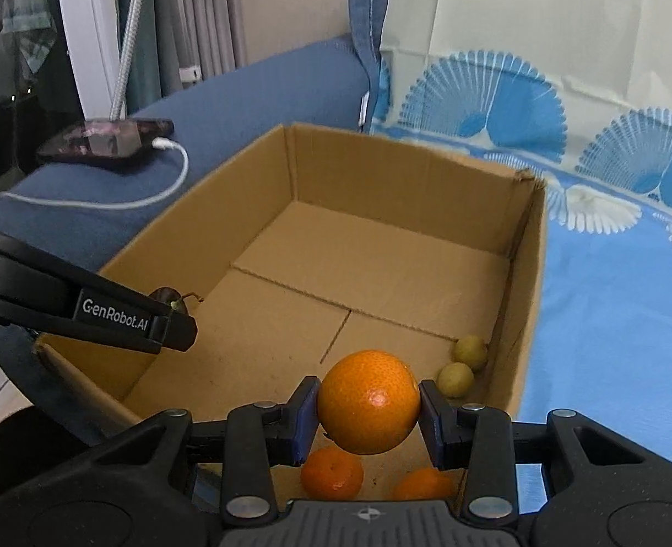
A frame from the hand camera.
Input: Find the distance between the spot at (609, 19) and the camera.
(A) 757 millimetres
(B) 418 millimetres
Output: B
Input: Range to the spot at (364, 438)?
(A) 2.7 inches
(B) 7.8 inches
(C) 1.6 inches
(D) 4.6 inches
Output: D
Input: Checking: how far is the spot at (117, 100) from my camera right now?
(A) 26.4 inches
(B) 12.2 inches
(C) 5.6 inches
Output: A
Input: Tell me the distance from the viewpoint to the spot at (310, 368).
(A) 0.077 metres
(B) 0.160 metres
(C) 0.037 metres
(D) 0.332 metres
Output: D
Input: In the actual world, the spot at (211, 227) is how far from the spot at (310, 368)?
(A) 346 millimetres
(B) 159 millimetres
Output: B
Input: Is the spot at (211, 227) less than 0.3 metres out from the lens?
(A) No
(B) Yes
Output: A
